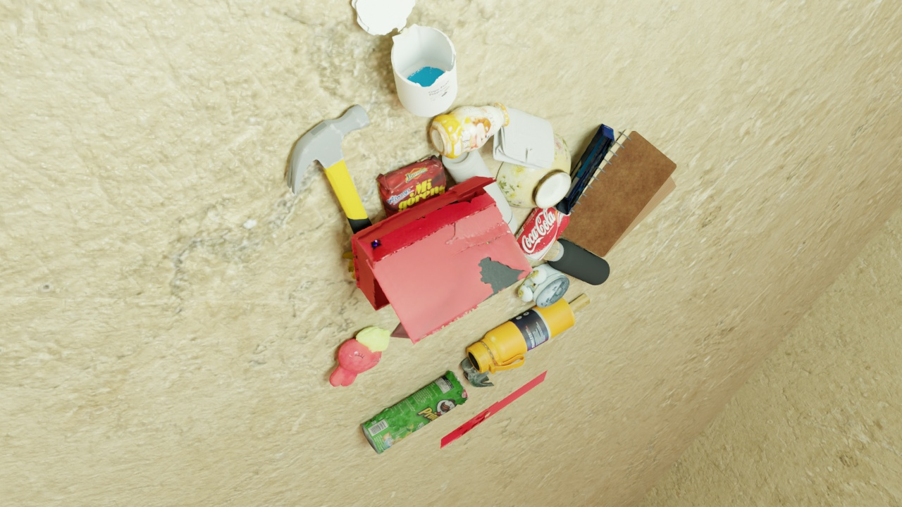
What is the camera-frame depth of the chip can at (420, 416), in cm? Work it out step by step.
Opposite edges: (367, 441), (461, 383)
Actual span parallel to the image plane ≈ 22.8 cm
Span in pixels = √((461 − 367)² + (441 − 383)²) = 110 px
Focal length ≈ 650 px
Distance = focal length × actual span / span in pixels = 650 × 22.8 / 110 = 134.7 cm
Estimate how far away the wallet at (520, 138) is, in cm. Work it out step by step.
Opposite edges: (493, 139), (554, 139)
Actual span parallel to the image plane ≈ 9.1 cm
Span in pixels = 554 − 493 = 61 px
Distance = focal length × actual span / span in pixels = 650 × 9.1 / 61 = 97.0 cm
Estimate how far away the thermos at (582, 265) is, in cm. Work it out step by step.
Opposite edges: (550, 249), (608, 277)
Actual span parallel to the image plane ≈ 12.7 cm
Span in pixels = √((608 − 550)² + (277 − 249)²) = 64 px
Distance = focal length × actual span / span in pixels = 650 × 12.7 / 64 = 129.0 cm
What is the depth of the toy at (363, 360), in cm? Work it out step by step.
Opposite edges: (329, 378), (389, 333)
Actual span parallel to the image plane ≈ 13.3 cm
Span in pixels = √((389 − 329)² + (378 − 333)²) = 75 px
Distance = focal length × actual span / span in pixels = 650 × 13.3 / 75 = 115.3 cm
